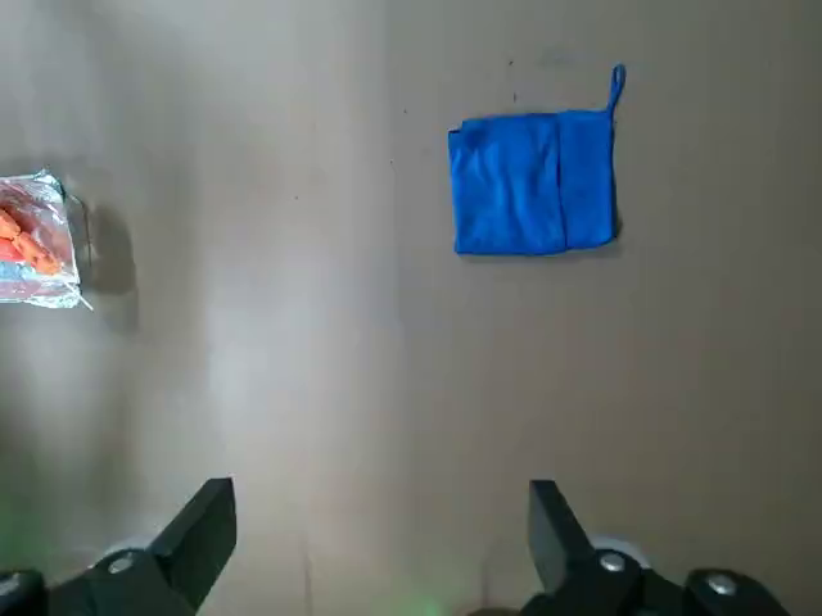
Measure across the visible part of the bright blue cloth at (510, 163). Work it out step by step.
Actual span ~ 17.0 cm
Edges: (451, 167), (611, 157)
Apparent span = sqrt((611 - 451)**2 + (167 - 157)**2) = 160 px
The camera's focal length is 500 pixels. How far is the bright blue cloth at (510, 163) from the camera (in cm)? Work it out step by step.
Distance from the camera = focal length * actual span / apparent span = 500 * 17.0 / 160 = 53.1 cm
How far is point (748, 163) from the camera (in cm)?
51.3
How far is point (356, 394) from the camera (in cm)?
60.6
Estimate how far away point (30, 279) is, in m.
0.57
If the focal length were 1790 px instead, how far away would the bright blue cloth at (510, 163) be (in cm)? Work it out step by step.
Distance from the camera = focal length * actual span / apparent span = 1790 * 17.0 / 160 = 190.2 cm
